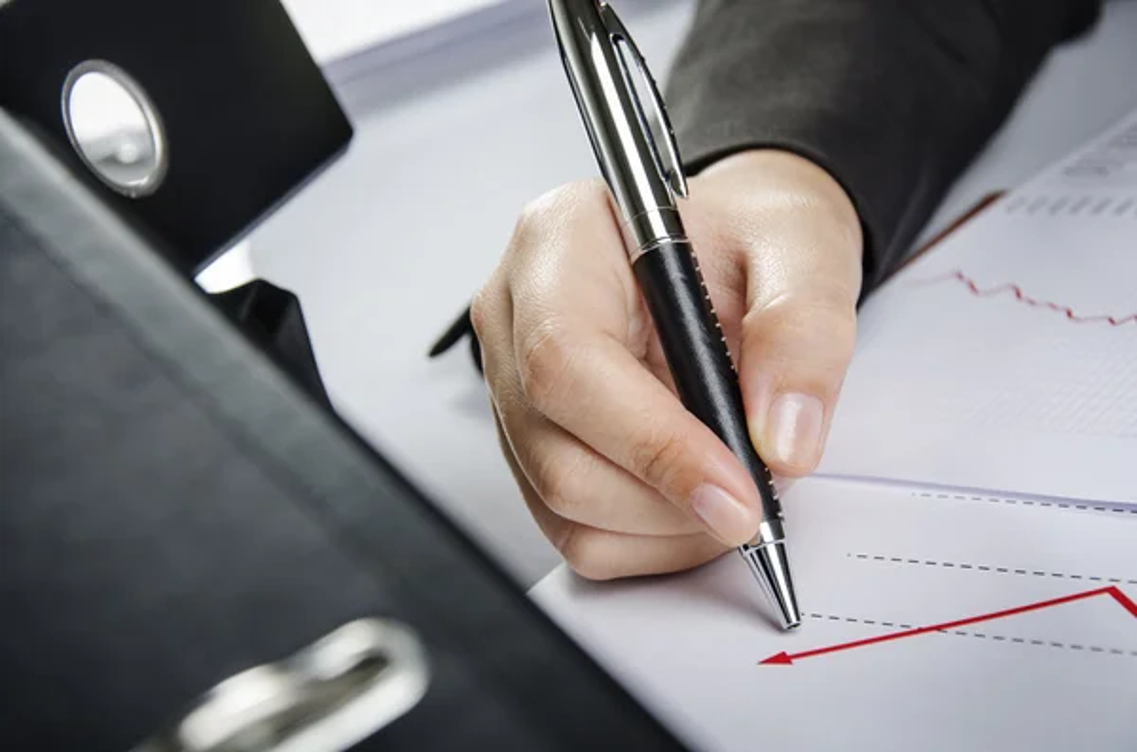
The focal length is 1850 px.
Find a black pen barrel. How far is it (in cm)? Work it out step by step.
Pixel: (700, 353)
Edges: (654, 247), (770, 518)
Size in pixels = sqrt((770 - 654)^2 + (518 - 247)^2) = 295 px
Real size ≈ 5.0 cm
Distance from the camera = focal length * real size / size in pixels = 1850 * 5.0 / 295 = 31.4 cm
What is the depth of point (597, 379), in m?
0.32
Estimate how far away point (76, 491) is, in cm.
21.6
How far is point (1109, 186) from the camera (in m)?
0.41
